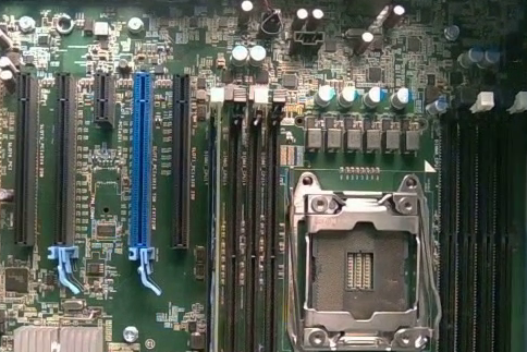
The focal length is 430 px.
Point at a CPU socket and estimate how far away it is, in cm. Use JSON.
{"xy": [362, 284], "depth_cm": 22.9}
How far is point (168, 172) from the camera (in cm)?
23.0
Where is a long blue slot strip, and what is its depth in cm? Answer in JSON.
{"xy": [141, 251], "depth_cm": 21.7}
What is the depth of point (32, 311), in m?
0.229
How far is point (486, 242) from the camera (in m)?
0.227
